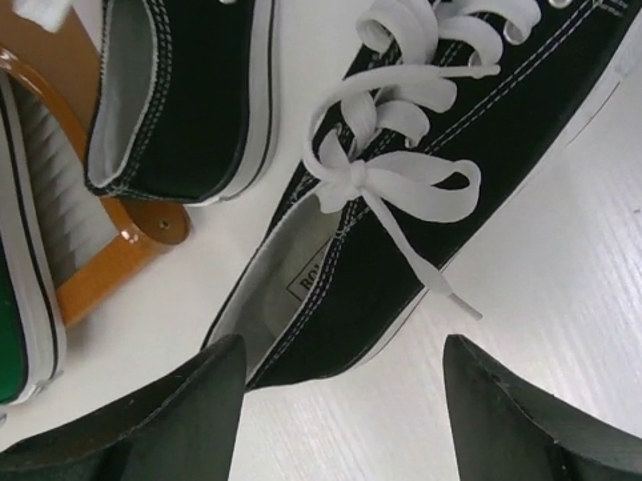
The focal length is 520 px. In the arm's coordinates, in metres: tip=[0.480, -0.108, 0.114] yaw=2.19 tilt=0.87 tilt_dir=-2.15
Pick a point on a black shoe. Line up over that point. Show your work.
Black shoe: pixel (184, 125)
Going straight down, the gripper lands at: (425, 304)
Offset right in the image ≈ -0.085 m
Offset up in the image ≈ 0.073 m
Image right, in the arm's axes = (cos(yaw), sin(yaw)) = (cos(2.19), sin(2.19)) = (-0.580, 0.814)
Image up, in the arm's axes = (-sin(yaw), cos(yaw)) = (-0.814, -0.580)
Move = offset right * image right + offset up * image up = -0.085 * (-0.580, 0.814) + 0.073 * (-0.814, -0.580) = (-0.010, -0.112) m
Target = tip + move = (0.480, -0.108) + (-0.010, -0.112) = (0.470, -0.220) m
Distance to move = sqrt((-0.010)^2 + (-0.112)^2) = 0.112 m
Lined up before moving (within 0.02 m)? 0.112 >= 0.02, so no
